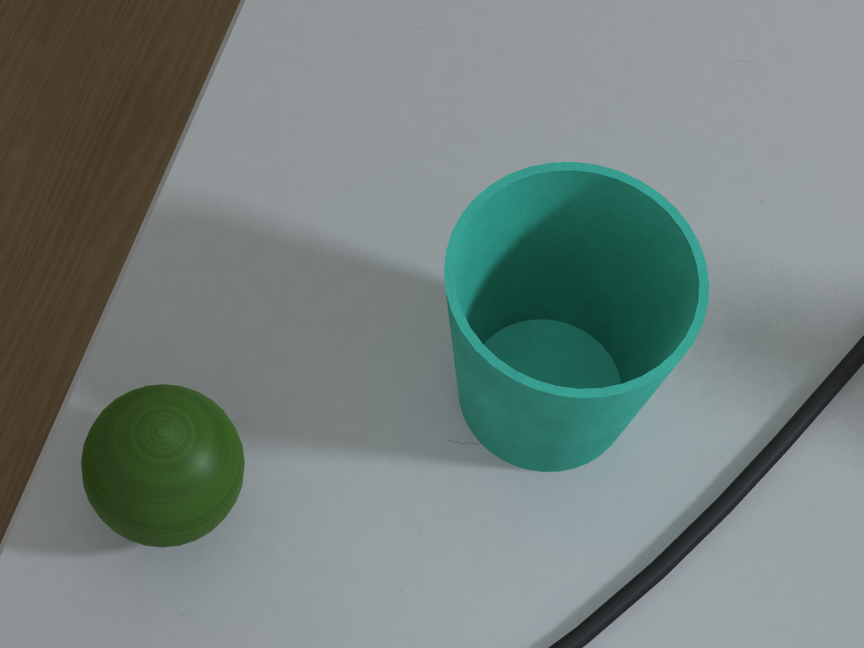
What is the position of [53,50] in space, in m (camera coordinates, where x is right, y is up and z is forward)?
(-0.274, 0.198, 1.993)

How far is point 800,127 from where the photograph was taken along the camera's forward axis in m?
0.941

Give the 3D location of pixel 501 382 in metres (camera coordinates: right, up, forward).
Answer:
(0.020, -0.017, 0.807)

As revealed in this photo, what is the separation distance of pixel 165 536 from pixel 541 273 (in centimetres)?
14.8

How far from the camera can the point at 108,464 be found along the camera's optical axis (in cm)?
81.6

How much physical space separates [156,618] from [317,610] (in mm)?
49

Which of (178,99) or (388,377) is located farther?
(178,99)

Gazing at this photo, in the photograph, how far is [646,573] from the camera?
33.63 inches

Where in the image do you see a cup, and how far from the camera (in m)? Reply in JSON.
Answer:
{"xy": [568, 309], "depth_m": 0.888}

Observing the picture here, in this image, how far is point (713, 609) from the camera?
857 mm

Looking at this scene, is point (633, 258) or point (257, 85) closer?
point (633, 258)

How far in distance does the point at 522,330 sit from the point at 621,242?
5.6 cm

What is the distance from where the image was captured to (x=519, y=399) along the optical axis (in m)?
0.812

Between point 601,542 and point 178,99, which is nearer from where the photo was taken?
point 601,542

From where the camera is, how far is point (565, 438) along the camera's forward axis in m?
0.838

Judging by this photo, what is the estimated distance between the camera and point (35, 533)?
2.786 ft

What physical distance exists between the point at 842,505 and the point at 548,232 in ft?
0.426

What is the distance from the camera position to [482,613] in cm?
85.0
